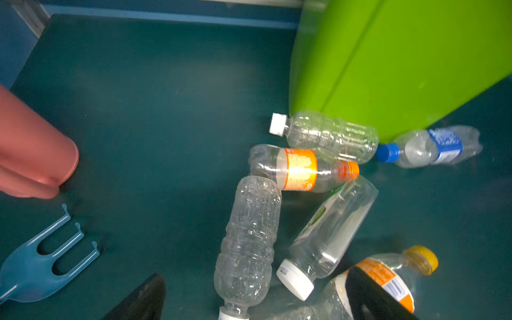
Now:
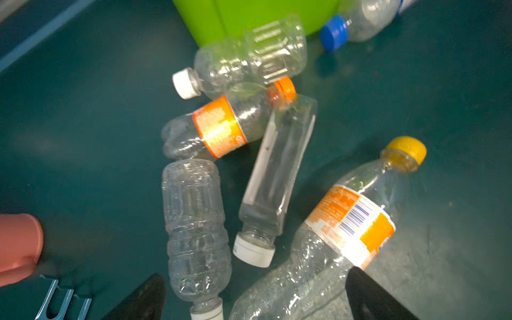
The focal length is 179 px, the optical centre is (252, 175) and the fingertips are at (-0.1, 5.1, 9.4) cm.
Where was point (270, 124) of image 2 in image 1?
[342, 188]
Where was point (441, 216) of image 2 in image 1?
out of view
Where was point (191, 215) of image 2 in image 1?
[259, 224]
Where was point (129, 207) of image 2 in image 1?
[177, 187]
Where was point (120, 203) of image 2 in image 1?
[170, 179]
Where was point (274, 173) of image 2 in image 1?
[334, 227]
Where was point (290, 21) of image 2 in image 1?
[372, 131]
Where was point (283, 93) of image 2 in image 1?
[351, 171]
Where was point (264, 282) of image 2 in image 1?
[296, 315]
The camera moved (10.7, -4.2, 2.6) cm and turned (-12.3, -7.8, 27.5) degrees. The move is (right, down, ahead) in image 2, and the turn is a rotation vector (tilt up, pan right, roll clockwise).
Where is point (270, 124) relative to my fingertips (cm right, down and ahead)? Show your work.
Same point in image 1: (342, 188)
Lens distortion: small
Corrected for the turn = (342, 188) rotated by (12.3, 7.8, -27.5) degrees = (364, 95)
Shift in x = 364 − 270 = 94 px
Pixels from centre = 364 − 252 = 112 px
Depth = (focal length × move right − pixels from centre × move ahead) ÷ shift = (179 × 10.7 − 112 × 2.6) ÷ 94 = (1915.3 − 291.2) ÷ 94 = 1624.1 ÷ 94 = 17.3 cm
Right of the camera ≈ 1.8 cm
Down from the camera ≈ -4.6 cm
From the fingertips = (right, down, depth) − fingertips = (1.8, -4.6, 17.3) − (-0.1, 5.1, 9.4) = (1.9, -9.7, 7.9) cm
Would the fingertips close on that exact spot? no
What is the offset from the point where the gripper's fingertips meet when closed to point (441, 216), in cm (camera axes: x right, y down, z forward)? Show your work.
Same point in image 1: out of view, so can't triangulate
Estimated depth ≈ 18.9 cm
Right of the camera ≈ 20.1 cm
Down from the camera ≈ 4.0 cm
From the fingertips = (right, down, depth) − fingertips = (20.1, 4.0, 18.9) − (-0.1, 5.1, 9.4) = (20.2, -1.1, 9.5) cm
Would the fingertips close on that exact spot? no
